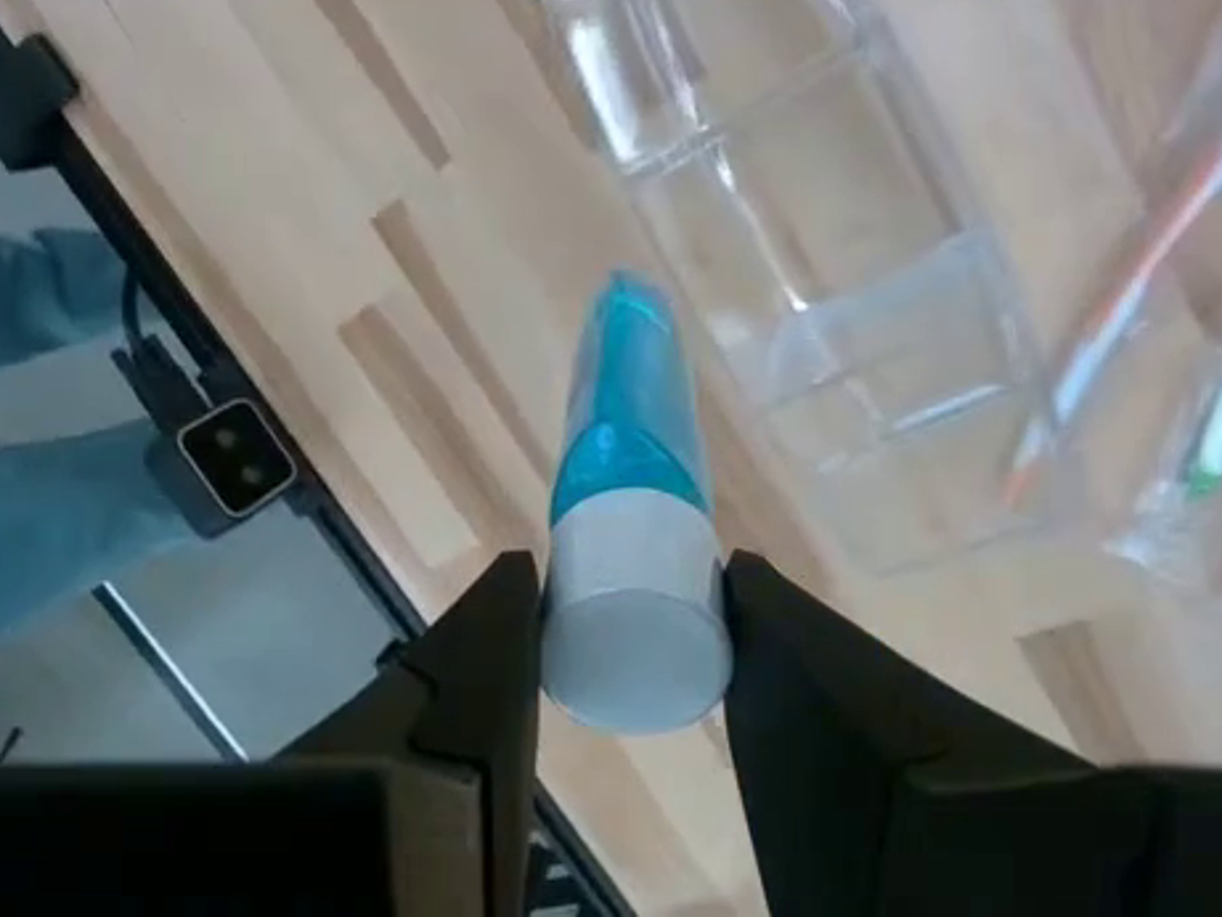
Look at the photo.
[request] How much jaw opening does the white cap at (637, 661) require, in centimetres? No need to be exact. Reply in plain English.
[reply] The width of the white cap at (637, 661) is 2 centimetres.
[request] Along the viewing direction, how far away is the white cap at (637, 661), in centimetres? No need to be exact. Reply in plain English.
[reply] The camera sees the white cap at (637, 661) at a depth of 9 centimetres.
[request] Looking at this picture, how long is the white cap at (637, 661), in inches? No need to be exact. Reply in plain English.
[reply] The longest visible dimension of the white cap at (637, 661) is 1 inch.
